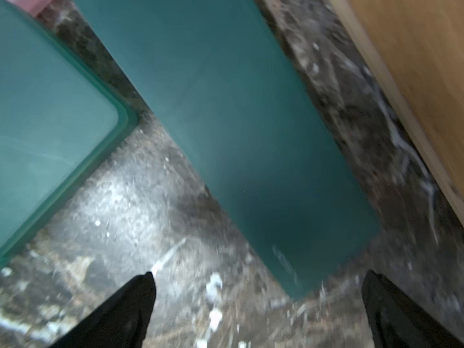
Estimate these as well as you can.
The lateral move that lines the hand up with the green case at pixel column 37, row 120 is 10 cm left.
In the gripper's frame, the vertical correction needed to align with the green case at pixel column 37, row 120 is 6 cm up.
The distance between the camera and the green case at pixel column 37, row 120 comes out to 10 cm.
